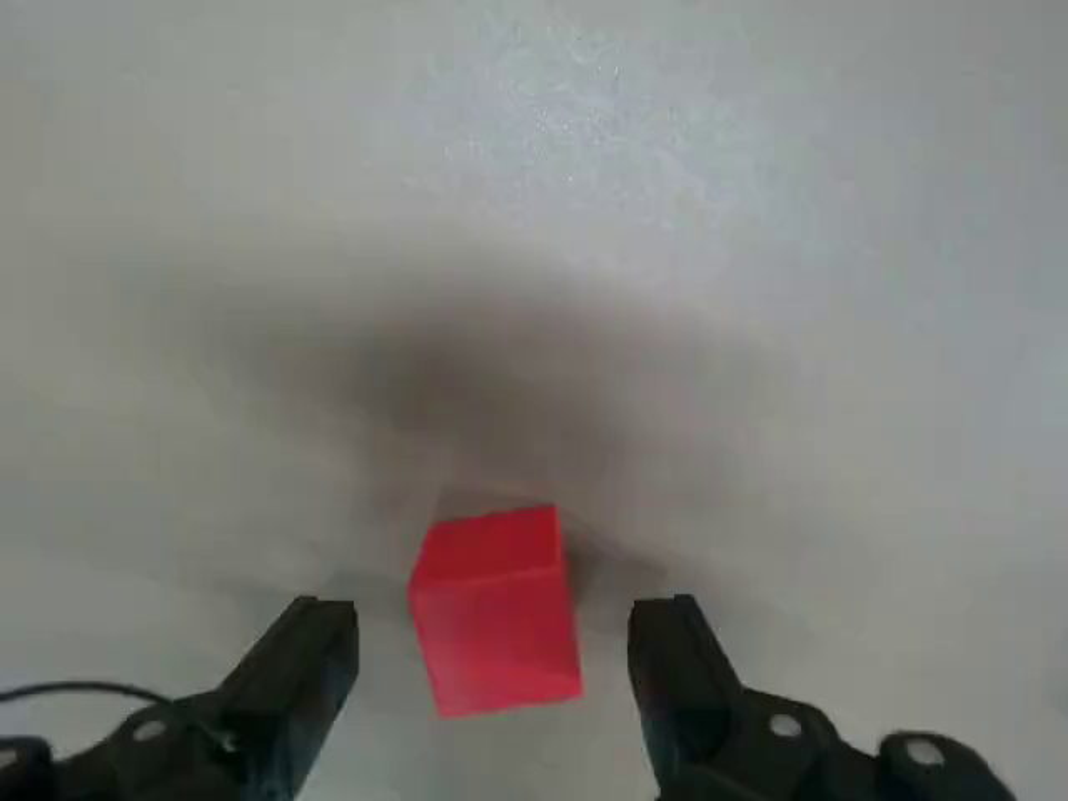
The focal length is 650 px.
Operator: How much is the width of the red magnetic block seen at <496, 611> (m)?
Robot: roughly 0.035 metres
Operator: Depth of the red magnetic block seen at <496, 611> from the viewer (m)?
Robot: roughly 0.140 metres
